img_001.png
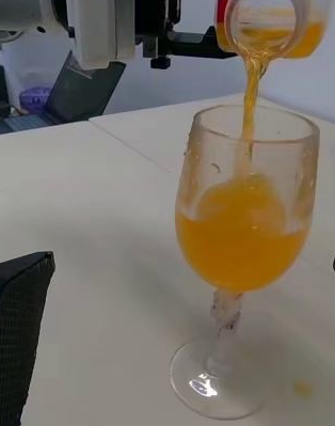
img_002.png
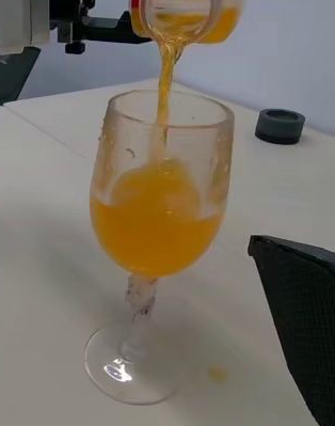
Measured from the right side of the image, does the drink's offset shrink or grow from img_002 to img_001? Shrink.
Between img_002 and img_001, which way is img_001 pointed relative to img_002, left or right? Left.
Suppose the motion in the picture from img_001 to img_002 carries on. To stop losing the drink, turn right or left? Left.
